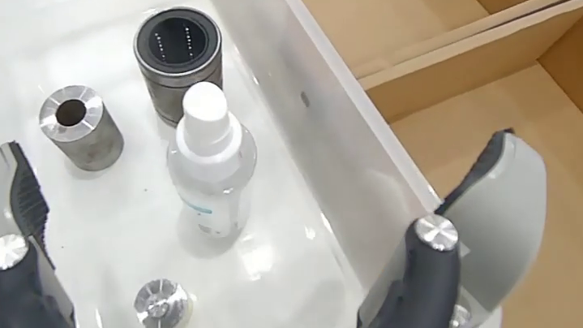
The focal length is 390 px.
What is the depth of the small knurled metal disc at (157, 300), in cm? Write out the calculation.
Physical size: about 2.6 cm
Opposite edges: (144, 284), (178, 326)
Size in pixels = sqrt((178 - 144)^2 + (326 - 284)^2) = 54 px
Distance from the camera = focal length * physical size / size in pixels = 390 * 2.6 / 54 = 18.8 cm
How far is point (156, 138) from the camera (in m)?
0.270
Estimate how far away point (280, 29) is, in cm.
22.3
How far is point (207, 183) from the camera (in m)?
0.154
